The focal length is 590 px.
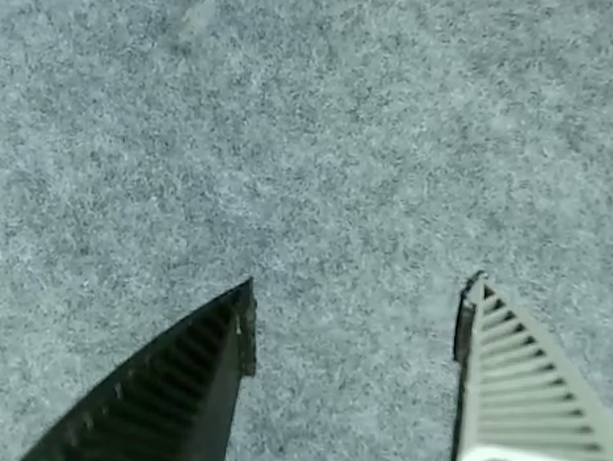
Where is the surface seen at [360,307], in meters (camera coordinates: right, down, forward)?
(0.017, 0.025, 0.195)

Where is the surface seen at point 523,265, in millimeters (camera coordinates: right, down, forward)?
(68, 11, 191)

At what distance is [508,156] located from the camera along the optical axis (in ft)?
0.619

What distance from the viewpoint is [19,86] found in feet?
0.640

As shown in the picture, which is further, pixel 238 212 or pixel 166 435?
pixel 238 212

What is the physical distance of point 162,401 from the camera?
0.316 ft

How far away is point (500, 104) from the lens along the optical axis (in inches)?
7.40

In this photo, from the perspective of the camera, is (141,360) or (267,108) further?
(267,108)

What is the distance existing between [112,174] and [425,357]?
12.0 cm

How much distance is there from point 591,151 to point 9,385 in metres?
0.206

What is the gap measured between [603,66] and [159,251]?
15.3cm

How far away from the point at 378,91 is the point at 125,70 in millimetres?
84

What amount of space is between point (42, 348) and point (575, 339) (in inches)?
6.88

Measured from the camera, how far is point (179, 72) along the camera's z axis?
19.3cm

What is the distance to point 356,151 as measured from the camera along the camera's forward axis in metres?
0.191

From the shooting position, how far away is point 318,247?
19.4 cm

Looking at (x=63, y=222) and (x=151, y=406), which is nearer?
(x=151, y=406)

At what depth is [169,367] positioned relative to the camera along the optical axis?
0.343 ft

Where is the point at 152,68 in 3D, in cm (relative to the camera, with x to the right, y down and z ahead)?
(-5.1, -5.3, 19.3)

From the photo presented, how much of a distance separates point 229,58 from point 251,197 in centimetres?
4.6

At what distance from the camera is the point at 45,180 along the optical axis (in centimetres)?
19.7
